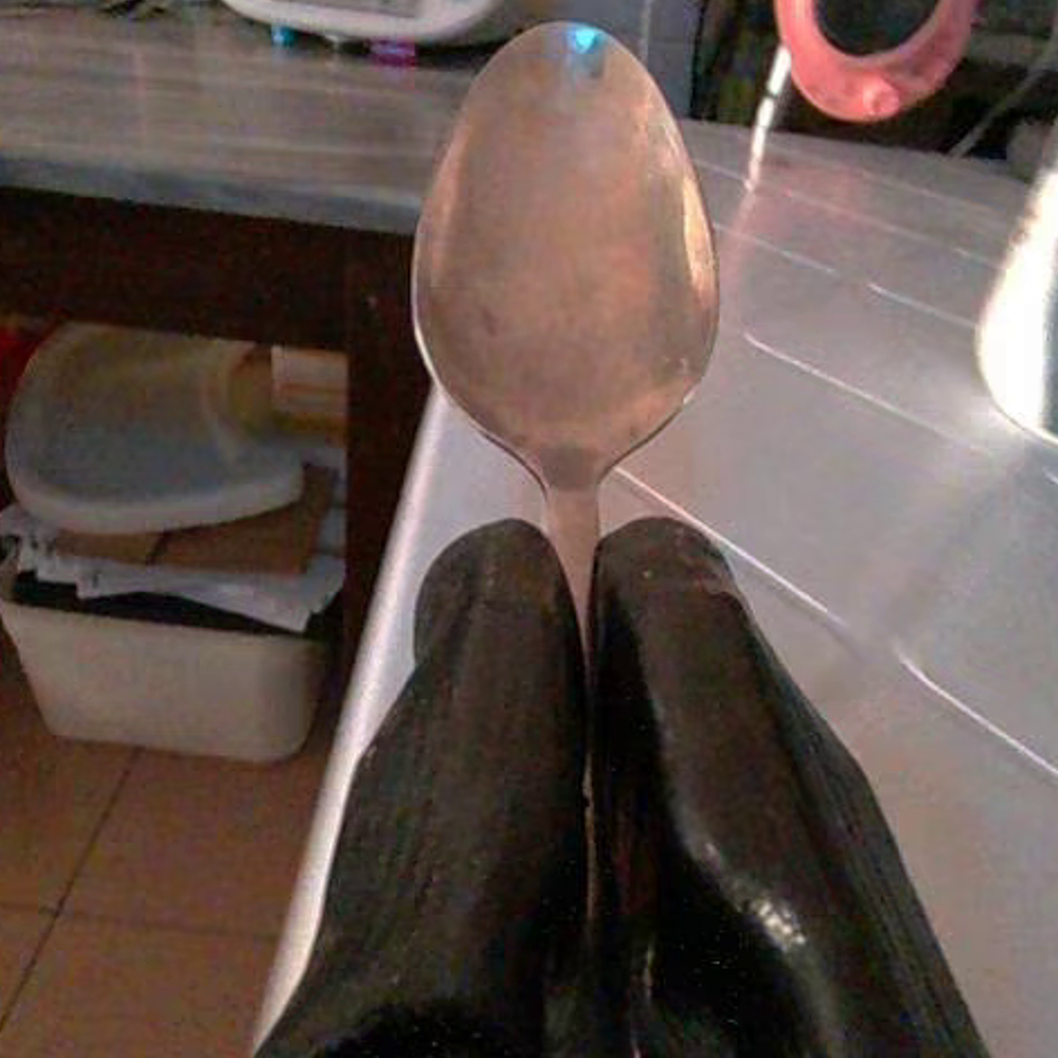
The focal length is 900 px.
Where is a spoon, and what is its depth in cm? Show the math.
Position in the image: (565, 274)
Edges: (413, 269), (696, 382)
Span in the image = √((696 − 413)² + (382 − 269)²) = 305 px
True span ≈ 4.2 cm
Depth = focal length × true span / span in the image = 900 × 4.2 / 305 = 12.4 cm
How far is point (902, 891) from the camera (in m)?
0.060
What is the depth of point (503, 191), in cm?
12.4
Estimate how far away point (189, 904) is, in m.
0.860
